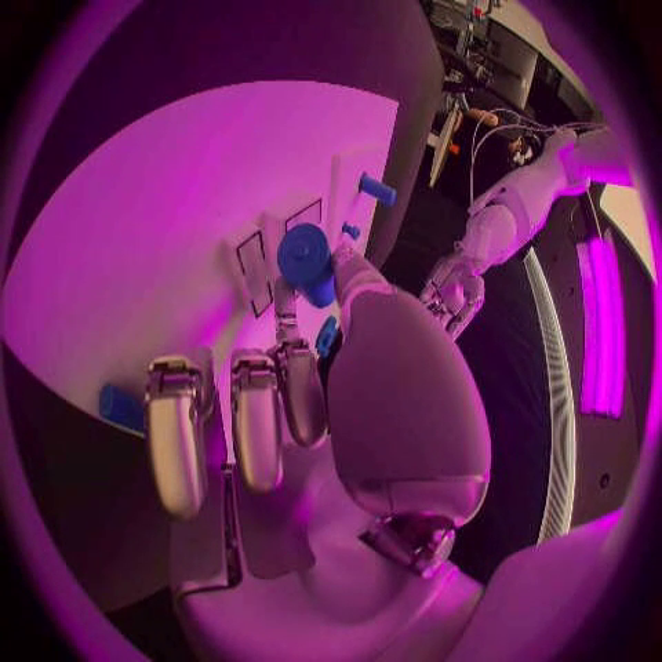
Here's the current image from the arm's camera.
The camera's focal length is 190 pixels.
Prompt: please estimate depth for the surface at column 437, row 199
Give it in centimetres. Leave out the unit.
Response: 144

Prompt: Give the depth of the surface at column 415, row 233 relative to the camera. Give it in centimetres. Leave out the unit.
Response: 133

Prompt: Guess how far the surface at column 339, row 145 is from the lens. Give it in centimetres. Leave out the unit.
Response: 14

Prompt: So how far is the surface at column 213, row 208 from the surface at column 339, row 145? Give it in centimetres. Leave out the unit.
Response: 12

Prompt: From where this photo was taken, how far away is the surface at column 213, row 208? Give it in centimetres. Leave out the unit.
Response: 8

Prompt: Determine whether the surface at column 184, row 254 is located at a distance greater than 6 centimetres from the camera. True or false?
Response: true

